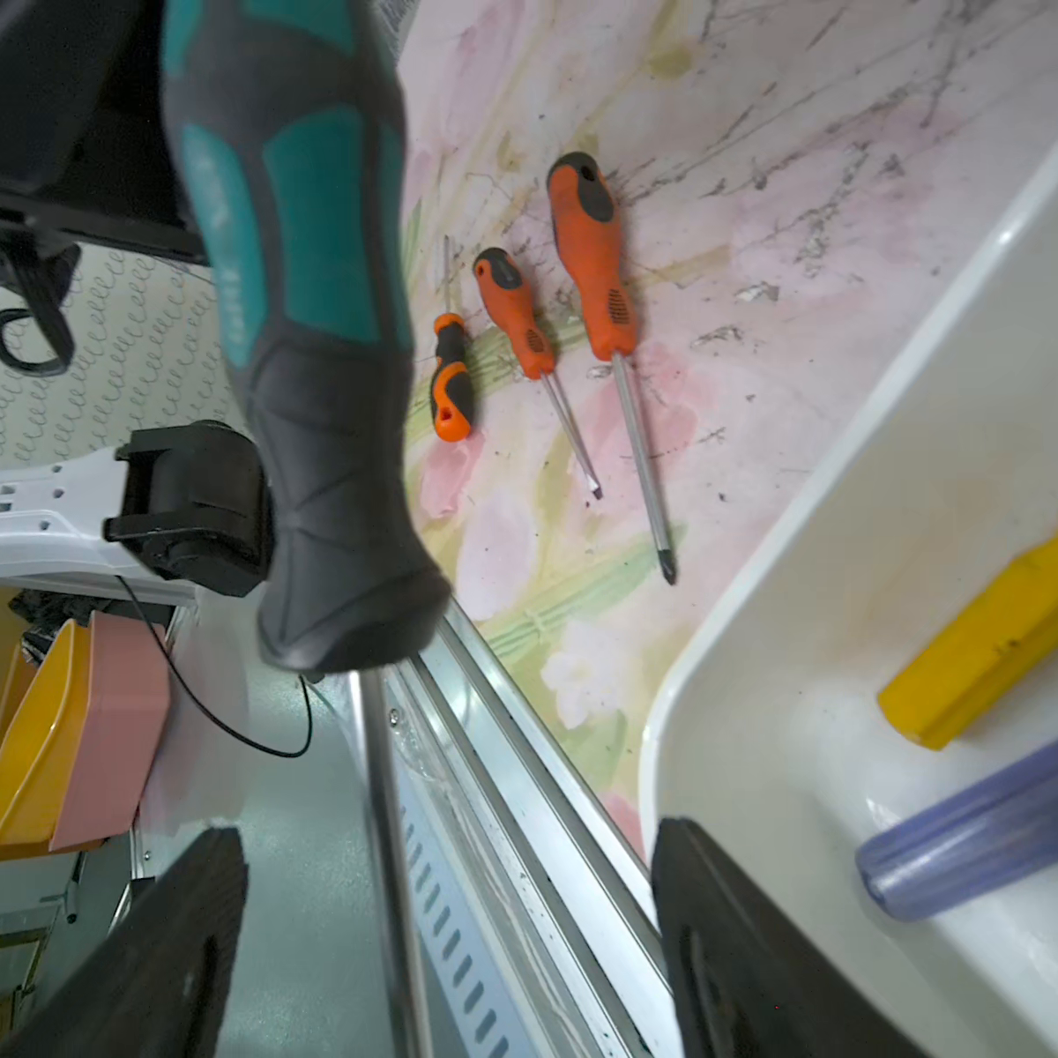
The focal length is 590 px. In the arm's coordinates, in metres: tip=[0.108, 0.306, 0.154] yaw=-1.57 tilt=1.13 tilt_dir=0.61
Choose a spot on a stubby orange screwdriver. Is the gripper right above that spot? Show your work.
Stubby orange screwdriver: pixel (505, 292)
Where the gripper would land: (815, 816)
Offset right in the image ~ -0.095 m
Offset up in the image ~ 0.234 m
Image right, in the arm's axes = (cos(yaw), sin(yaw)) = (cos(-1.57), sin(-1.57)) = (0.001, -1.000)
Image up, in the arm's axes = (-sin(yaw), cos(yaw)) = (1.000, 0.001)
Move = offset right * image right + offset up * image up = -0.095 * (0.001, -1.000) + 0.234 * (1.000, 0.001) = (0.234, 0.095) m
Target = tip + move = (0.108, 0.306) + (0.234, 0.095) = (0.342, 0.401) m
Length of the move = sqrt(0.234**2 + 0.095**2) = 0.253 m
Lined up (within 0.02 m)? 0.253 >= 0.02, so no
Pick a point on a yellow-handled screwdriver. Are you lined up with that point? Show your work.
Yellow-handled screwdriver: pixel (1052, 585)
Where the gripper would land: (815, 816)
Offset right in the image ~ 0.069 m
Offset up in the image ~ 0.051 m
Image right, in the arm's axes = (cos(yaw), sin(yaw)) = (cos(-1.57), sin(-1.57)) = (0.001, -1.000)
Image up, in the arm's axes = (-sin(yaw), cos(yaw)) = (1.000, 0.001)
Move = offset right * image right + offset up * image up = 0.069 * (0.001, -1.000) + 0.051 * (1.000, 0.001) = (0.051, -0.069) m
Target = tip + move = (0.108, 0.306) + (0.051, -0.069) = (0.159, 0.237) m
Length of the move = sqrt(0.051**2 + (-0.069)**2) = 0.086 m
Lined up (within 0.02 m)? 0.086 >= 0.02, so no
